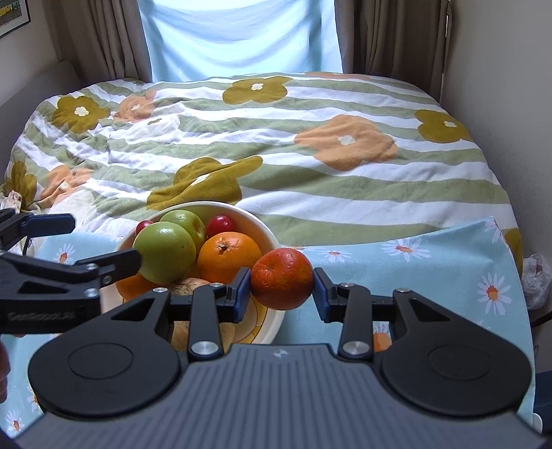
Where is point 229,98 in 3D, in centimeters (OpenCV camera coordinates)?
(-19.3, -44.8, 92.3)

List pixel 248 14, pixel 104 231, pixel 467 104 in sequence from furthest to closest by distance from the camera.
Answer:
pixel 248 14
pixel 467 104
pixel 104 231

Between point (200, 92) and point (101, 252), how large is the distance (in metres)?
0.89

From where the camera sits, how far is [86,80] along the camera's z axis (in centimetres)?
113.1

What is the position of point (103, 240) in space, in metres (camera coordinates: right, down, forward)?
(-0.252, 0.039, 0.305)

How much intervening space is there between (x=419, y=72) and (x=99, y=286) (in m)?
1.46

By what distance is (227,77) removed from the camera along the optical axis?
1.09 metres

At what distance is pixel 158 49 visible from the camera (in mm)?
1217

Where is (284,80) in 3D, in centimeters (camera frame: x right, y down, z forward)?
(1.9, -54.3, 95.9)

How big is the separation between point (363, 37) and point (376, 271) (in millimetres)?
1260

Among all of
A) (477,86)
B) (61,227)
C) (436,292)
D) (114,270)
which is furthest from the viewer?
(477,86)

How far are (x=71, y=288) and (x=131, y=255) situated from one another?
0.196ft

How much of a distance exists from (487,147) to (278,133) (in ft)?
2.69

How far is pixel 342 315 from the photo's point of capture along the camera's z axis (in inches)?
3.76

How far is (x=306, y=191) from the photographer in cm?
58.5

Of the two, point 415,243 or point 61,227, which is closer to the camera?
point 61,227

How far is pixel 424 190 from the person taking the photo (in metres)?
0.55

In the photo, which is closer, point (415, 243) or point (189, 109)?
point (415, 243)

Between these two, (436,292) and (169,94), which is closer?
(436,292)

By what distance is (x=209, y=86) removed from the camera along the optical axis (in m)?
1.00

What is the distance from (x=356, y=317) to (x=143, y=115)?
1.17 meters

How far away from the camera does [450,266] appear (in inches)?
9.54

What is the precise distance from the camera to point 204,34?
3.801 feet
